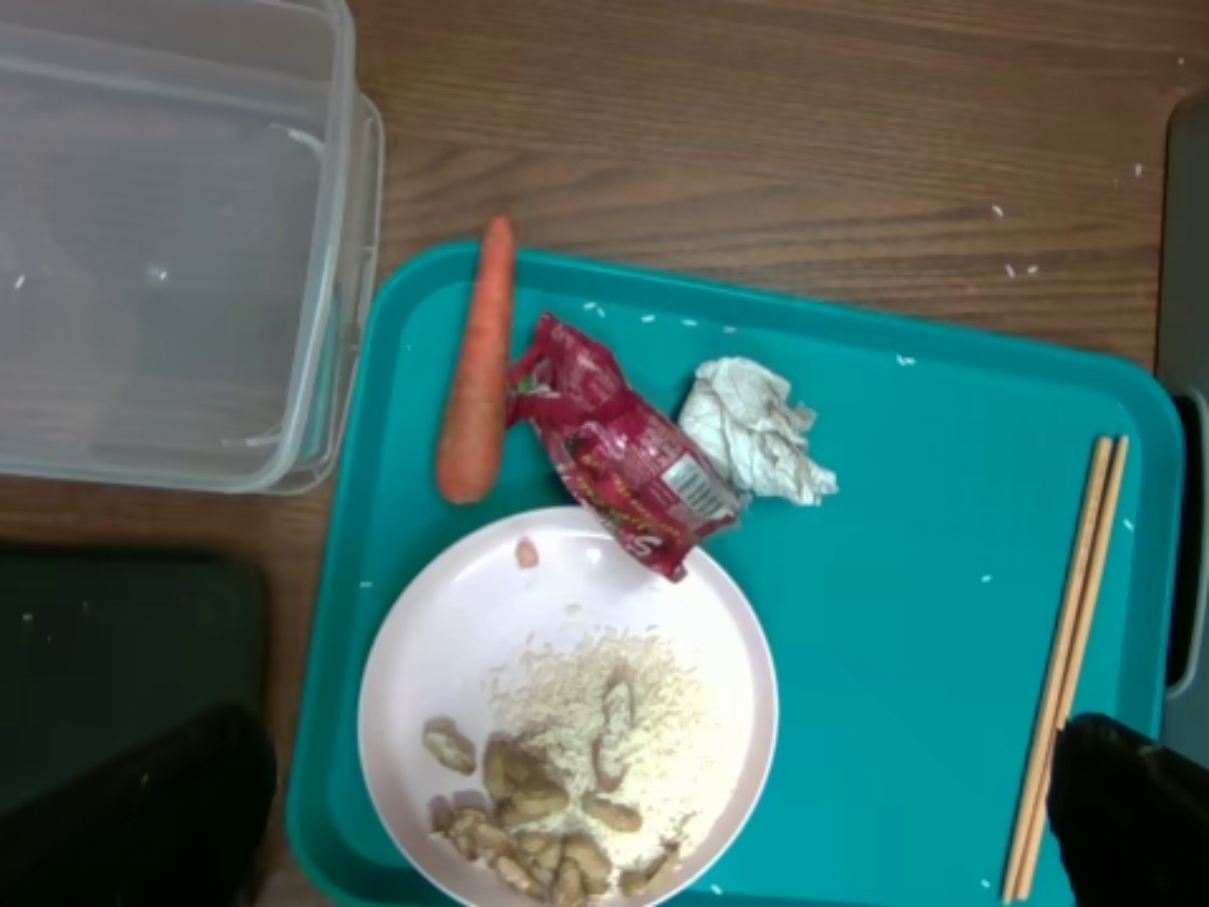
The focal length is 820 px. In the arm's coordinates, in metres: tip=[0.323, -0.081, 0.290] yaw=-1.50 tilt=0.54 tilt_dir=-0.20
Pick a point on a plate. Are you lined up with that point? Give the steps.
Plate: pixel (487, 605)
Going straight down, the gripper lands at: (560, 566)
Gap right in the image: about -0.033 m
Gap up in the image: about -0.019 m
Image right, in the arm's axes = (cos(yaw), sin(yaw)) = (cos(-1.50), sin(-1.50)) = (0.071, -0.997)
Image up, in the arm's axes = (-sin(yaw), cos(yaw)) = (0.997, 0.071)
Move = gap right * image right + gap up * image up = -0.033 * (0.071, -0.997) + (-0.019) * (0.997, 0.071) = (-0.021, 0.032) m
Target = tip + move = (0.323, -0.081) + (-0.021, 0.032) = (0.302, -0.049) m
Length of the move = sqrt((-0.021)^2 + 0.032^2) = 0.038 m
Lined up (within 0.02 m)? 0.038 >= 0.02, so no
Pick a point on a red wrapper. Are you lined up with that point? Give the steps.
Red wrapper: pixel (638, 474)
Going straight down, the gripper lands at: (560, 566)
Gap right in the image: about 0.033 m
Gap up in the image: about 0.043 m
Image right, in the arm's axes = (cos(yaw), sin(yaw)) = (cos(-1.50), sin(-1.50)) = (0.071, -0.997)
Image up, in the arm's axes = (-sin(yaw), cos(yaw)) = (0.997, 0.071)
Move = gap right * image right + gap up * image up = 0.033 * (0.071, -0.997) + 0.043 * (0.997, 0.071) = (0.045, -0.030) m
Target = tip + move = (0.323, -0.081) + (0.045, -0.030) = (0.368, -0.111) m
Length of the move = sqrt(0.045^2 + (-0.030)^2) = 0.054 m
Lined up (within 0.02 m)? 0.054 >= 0.02, so no
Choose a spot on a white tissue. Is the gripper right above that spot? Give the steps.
White tissue: pixel (744, 427)
Going straight down, the gripper lands at: (560, 566)
Gap right in the image: about 0.078 m
Gap up in the image: about 0.064 m
Image right, in the arm's axes = (cos(yaw), sin(yaw)) = (cos(-1.50), sin(-1.50)) = (0.071, -0.997)
Image up, in the arm's axes = (-sin(yaw), cos(yaw)) = (0.997, 0.071)
Move = gap right * image right + gap up * image up = 0.078 * (0.071, -0.997) + 0.064 * (0.997, 0.071) = (0.069, -0.073) m
Target = tip + move = (0.323, -0.081) + (0.069, -0.073) = (0.392, -0.154) m
Length of the move = sqrt(0.069^2 + (-0.073)^2) = 0.100 m
Lined up (within 0.02 m)? 0.100 >= 0.02, so no
